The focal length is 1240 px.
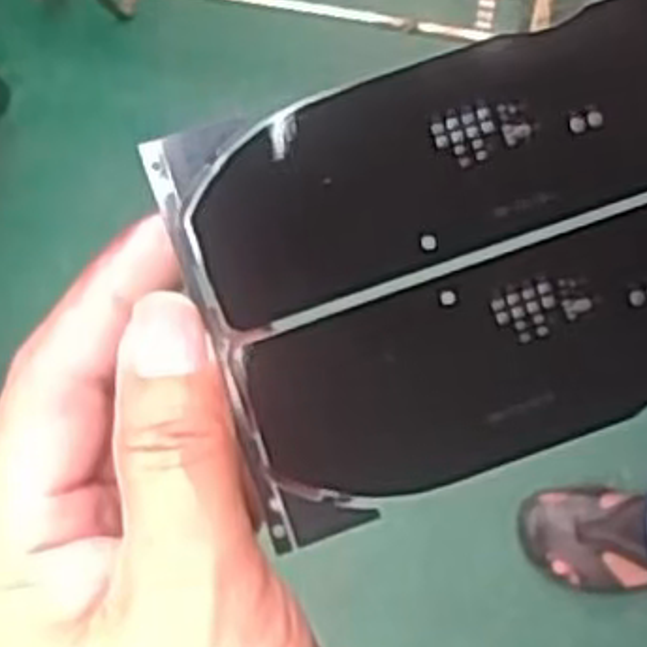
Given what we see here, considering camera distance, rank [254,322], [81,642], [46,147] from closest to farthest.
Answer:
[81,642], [254,322], [46,147]

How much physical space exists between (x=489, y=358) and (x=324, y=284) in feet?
0.124

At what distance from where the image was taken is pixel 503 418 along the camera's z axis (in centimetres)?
26.0

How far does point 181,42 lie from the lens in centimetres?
143.4

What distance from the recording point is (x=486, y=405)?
0.853 ft

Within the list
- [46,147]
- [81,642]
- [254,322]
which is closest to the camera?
[81,642]

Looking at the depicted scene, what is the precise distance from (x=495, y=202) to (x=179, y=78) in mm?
1230

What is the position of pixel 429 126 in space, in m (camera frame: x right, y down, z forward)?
(0.022, -0.041, 0.258)

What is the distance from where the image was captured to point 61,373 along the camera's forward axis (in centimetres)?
24.8

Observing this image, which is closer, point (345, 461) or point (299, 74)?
point (345, 461)

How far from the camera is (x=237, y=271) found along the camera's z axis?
0.255m

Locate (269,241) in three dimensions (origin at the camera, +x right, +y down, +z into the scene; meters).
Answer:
(-0.011, -0.017, 0.256)

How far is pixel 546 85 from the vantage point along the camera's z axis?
0.259m

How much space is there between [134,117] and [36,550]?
1.244 metres

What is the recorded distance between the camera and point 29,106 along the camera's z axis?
1.413 m

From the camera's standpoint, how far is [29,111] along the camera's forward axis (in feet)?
4.629

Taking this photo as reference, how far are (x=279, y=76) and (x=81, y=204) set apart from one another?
27.0cm

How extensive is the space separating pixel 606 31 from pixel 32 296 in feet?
4.023

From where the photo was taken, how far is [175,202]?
0.253 metres

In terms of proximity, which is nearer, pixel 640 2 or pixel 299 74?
pixel 640 2

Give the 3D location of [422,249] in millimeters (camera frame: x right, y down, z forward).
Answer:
(21, -16, 258)

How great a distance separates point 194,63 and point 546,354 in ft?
4.041

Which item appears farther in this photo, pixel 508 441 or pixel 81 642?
pixel 508 441
